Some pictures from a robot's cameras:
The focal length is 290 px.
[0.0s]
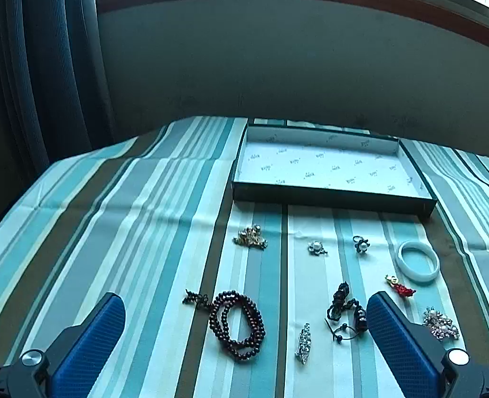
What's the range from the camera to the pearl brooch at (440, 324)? Close to 26.1 centimetres.
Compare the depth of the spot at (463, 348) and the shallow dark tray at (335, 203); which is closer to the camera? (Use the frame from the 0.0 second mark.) Pretty sure it's the spot at (463, 348).
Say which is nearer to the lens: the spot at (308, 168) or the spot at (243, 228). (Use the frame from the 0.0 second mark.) Should be the spot at (243, 228).
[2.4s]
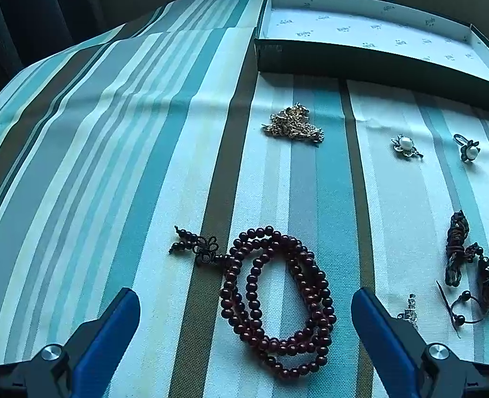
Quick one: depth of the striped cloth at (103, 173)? 20.3 centimetres, roughly.
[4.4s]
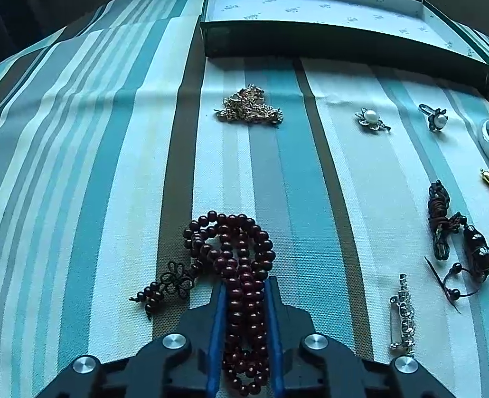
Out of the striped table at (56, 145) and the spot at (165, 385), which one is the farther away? The more distant is the striped table at (56, 145).
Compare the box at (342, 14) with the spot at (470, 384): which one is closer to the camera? The spot at (470, 384), it seems.
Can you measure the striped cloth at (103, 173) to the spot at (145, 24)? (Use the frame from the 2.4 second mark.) Approximately 38.2 centimetres.
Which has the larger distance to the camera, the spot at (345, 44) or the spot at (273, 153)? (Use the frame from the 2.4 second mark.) The spot at (345, 44) is deeper.
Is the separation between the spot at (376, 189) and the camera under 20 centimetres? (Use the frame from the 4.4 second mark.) Yes
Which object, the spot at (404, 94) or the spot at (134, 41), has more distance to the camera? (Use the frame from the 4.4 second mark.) The spot at (134, 41) sits farther back.
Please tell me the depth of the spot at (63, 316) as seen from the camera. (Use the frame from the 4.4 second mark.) I'd estimate 11.9 centimetres.
